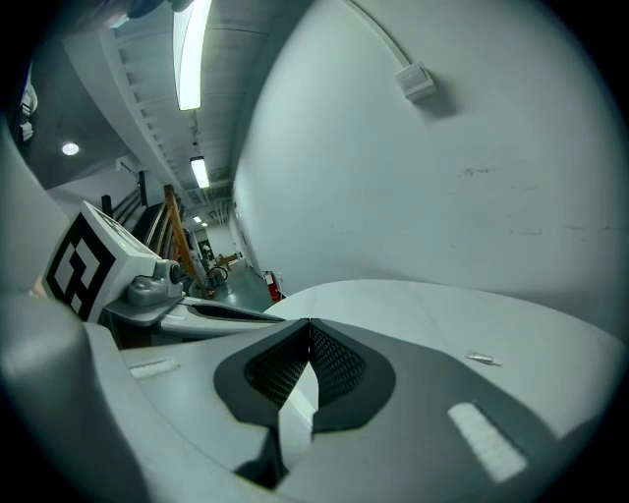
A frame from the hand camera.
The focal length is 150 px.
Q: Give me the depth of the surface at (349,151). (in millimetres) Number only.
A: 498
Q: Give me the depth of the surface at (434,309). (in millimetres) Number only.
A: 299
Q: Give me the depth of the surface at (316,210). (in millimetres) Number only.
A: 791
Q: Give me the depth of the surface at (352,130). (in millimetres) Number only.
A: 448
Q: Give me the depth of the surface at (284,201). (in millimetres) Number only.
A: 1076
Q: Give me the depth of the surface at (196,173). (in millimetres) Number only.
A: 1865
